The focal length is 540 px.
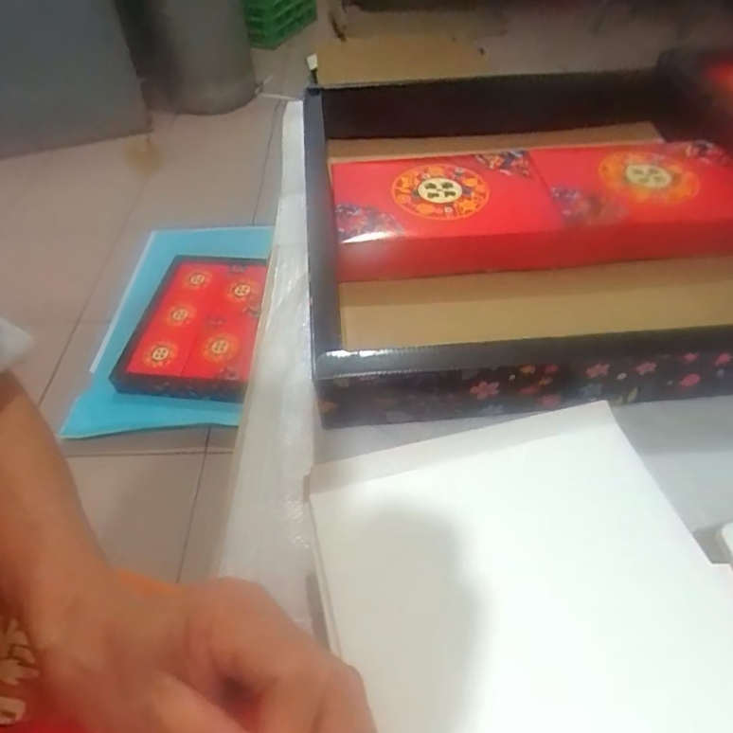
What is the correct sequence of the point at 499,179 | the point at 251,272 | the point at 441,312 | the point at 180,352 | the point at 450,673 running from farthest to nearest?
1. the point at 251,272
2. the point at 180,352
3. the point at 499,179
4. the point at 441,312
5. the point at 450,673

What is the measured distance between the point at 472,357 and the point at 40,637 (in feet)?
0.85

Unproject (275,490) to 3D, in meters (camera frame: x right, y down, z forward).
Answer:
(-0.060, 0.082, 0.360)

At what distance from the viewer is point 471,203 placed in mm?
487

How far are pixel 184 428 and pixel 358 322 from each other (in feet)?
2.71

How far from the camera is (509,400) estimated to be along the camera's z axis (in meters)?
0.37

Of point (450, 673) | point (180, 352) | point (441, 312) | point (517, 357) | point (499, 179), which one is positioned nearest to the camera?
point (450, 673)

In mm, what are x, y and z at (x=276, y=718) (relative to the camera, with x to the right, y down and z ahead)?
(-27, 104, 161)

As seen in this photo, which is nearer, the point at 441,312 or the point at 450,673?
the point at 450,673

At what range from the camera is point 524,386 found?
358mm

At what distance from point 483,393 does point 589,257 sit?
0.21 m

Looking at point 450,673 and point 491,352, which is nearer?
point 450,673

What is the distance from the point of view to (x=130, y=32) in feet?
7.11

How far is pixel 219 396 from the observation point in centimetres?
121.3

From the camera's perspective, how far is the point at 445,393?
35.8 cm

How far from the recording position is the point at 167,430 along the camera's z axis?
118.9cm

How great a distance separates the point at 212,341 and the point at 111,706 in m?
1.19

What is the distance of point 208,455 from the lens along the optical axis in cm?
117.6

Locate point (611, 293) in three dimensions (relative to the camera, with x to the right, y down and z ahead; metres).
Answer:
(0.212, -0.064, 0.472)

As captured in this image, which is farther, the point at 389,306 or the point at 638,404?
the point at 389,306

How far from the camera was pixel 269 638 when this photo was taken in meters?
0.17

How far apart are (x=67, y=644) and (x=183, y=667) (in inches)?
1.95

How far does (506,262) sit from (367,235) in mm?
124
